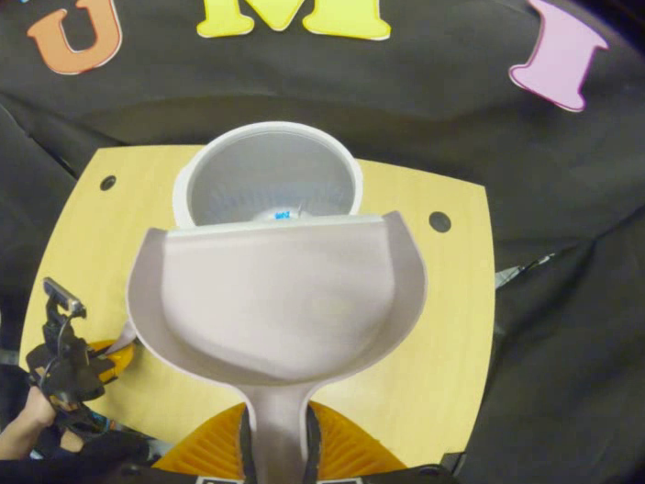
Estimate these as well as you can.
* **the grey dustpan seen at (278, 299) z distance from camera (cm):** 17.7
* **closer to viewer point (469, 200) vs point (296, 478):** point (296, 478)
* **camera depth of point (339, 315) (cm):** 17.4
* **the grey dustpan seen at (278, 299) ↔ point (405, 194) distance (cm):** 46.3
